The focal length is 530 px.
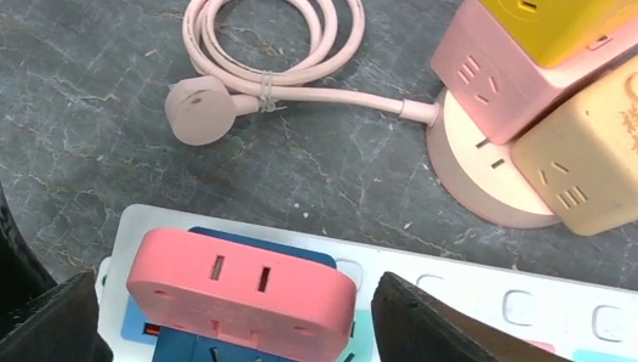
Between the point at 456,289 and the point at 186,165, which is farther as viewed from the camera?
the point at 186,165

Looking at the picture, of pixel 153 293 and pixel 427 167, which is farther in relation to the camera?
pixel 427 167

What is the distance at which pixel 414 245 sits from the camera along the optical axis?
0.967 feet

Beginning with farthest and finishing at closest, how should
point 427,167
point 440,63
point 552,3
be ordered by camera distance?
point 427,167 > point 440,63 > point 552,3

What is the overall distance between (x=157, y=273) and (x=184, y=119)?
15.2 cm

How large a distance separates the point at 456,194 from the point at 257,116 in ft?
0.393

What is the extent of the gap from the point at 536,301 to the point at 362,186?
10.4 cm

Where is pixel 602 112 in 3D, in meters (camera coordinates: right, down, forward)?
(0.111, -0.026, 0.230)

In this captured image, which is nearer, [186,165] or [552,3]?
[552,3]

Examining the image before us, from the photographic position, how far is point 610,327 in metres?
0.260

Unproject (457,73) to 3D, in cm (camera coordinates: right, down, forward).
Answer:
(6.8, -5.3, 28.0)

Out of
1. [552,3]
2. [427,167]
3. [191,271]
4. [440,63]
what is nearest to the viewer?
[191,271]

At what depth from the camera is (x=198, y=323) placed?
16.1 cm

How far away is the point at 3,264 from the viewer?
0.114m

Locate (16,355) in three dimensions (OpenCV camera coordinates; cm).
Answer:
(-5.5, 3.2, 8.7)

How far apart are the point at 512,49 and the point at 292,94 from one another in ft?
0.354

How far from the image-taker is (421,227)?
0.979 ft

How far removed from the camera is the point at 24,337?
0.295 feet

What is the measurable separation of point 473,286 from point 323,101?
0.403ft

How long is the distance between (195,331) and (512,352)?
10.9cm

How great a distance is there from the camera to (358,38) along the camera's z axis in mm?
310

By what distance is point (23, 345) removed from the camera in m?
0.090

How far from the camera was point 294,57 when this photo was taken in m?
0.323
